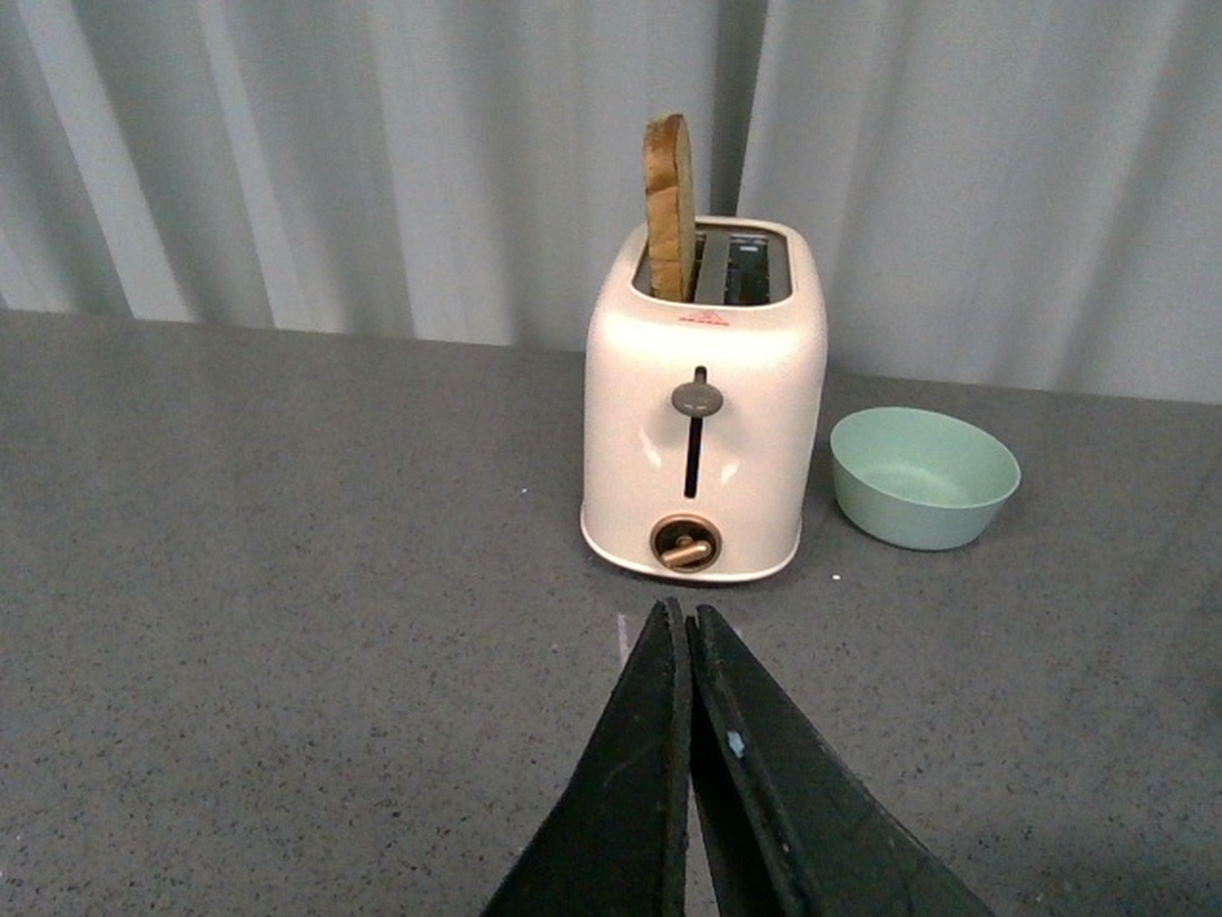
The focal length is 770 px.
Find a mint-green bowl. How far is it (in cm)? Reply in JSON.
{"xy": [923, 478], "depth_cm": 54.3}
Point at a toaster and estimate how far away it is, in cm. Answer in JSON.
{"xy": [701, 386], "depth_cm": 35.2}
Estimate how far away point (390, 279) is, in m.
0.73
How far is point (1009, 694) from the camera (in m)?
0.39
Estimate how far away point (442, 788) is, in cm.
33.5
